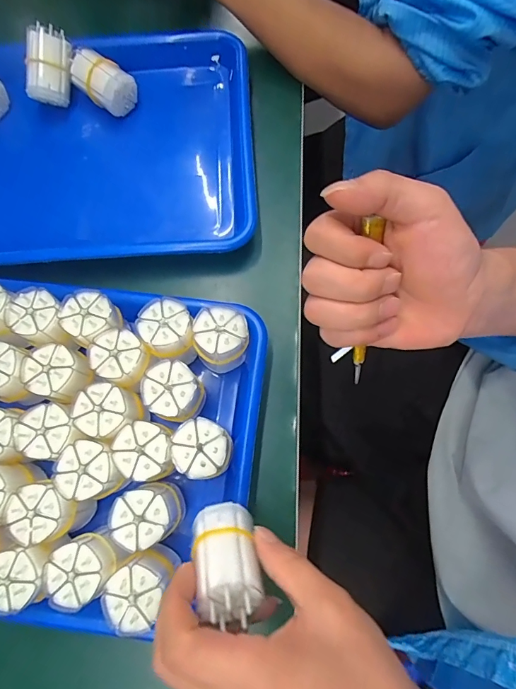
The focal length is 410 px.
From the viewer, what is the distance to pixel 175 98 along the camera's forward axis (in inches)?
16.73

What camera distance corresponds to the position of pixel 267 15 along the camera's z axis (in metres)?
0.399

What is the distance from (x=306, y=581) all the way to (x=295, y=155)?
36.9cm

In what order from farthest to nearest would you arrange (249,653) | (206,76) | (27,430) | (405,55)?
(206,76)
(405,55)
(27,430)
(249,653)

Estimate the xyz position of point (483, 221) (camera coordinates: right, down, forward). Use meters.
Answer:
(0.417, -0.228, 0.753)

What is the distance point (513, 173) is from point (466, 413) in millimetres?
412

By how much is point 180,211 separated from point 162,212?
0.066ft

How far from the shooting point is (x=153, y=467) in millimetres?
272

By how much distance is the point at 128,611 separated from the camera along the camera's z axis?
251 millimetres

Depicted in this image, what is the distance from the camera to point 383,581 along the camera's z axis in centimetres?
45.7

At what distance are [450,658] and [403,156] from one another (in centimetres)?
57.8

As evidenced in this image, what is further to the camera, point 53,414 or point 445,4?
point 445,4

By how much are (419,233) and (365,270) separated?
0.110ft

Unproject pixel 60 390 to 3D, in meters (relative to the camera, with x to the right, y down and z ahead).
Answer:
(-0.142, 0.033, 0.293)

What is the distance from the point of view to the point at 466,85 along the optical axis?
0.370 m

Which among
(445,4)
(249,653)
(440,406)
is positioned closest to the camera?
(249,653)

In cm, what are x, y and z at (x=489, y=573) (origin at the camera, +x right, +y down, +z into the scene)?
(20.8, 20.5, 36.6)

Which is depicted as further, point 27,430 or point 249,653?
point 27,430

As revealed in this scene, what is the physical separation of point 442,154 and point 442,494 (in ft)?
1.465

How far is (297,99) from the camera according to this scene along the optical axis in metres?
0.426

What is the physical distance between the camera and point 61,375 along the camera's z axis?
29.4 cm

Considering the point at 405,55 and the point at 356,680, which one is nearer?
the point at 356,680

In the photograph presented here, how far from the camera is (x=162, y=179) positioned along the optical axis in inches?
16.76
